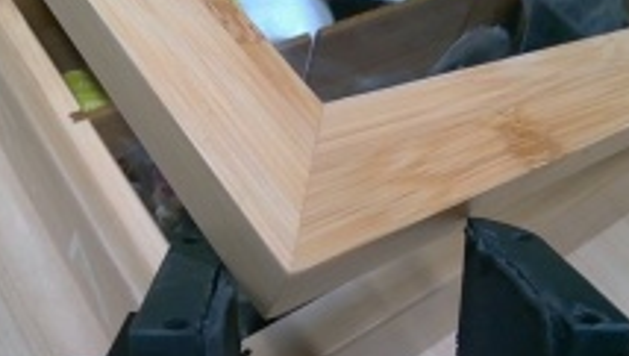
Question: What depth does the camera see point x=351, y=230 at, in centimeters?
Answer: 9.1 centimeters.

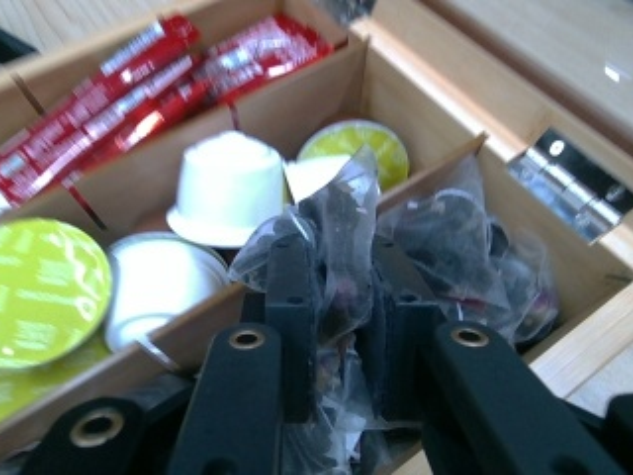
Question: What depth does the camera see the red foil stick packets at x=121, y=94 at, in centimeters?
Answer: 18.3 centimeters.

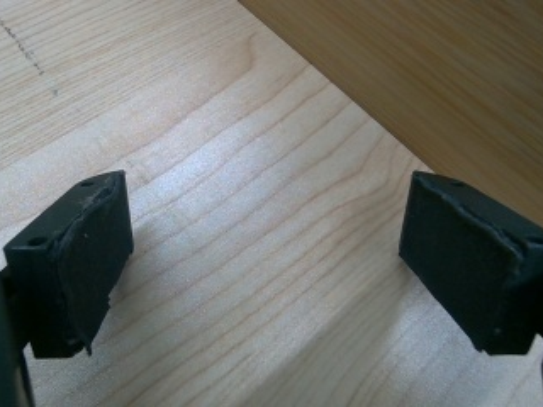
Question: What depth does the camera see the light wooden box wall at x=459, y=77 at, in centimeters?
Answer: 9.7 centimeters.

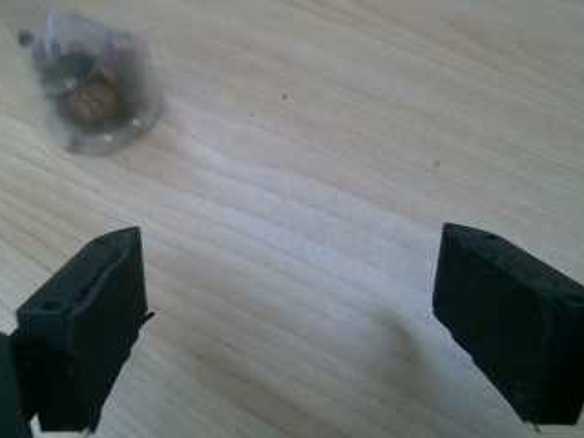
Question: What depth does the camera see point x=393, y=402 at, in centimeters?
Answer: 10.9 centimeters.

